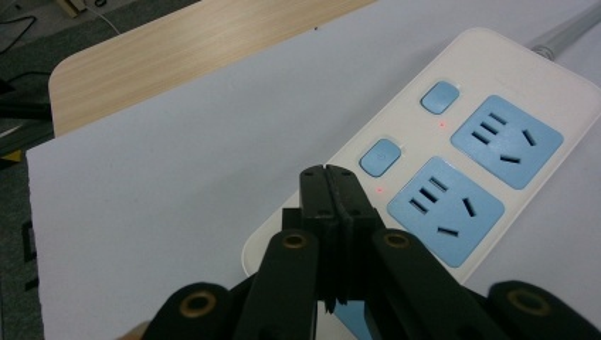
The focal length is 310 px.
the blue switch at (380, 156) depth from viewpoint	13.3 centimeters
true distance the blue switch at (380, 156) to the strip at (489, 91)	6.0 centimeters
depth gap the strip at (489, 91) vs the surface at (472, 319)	9.0 centimeters
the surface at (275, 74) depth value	19.4 centimeters
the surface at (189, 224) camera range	16.2 centimeters
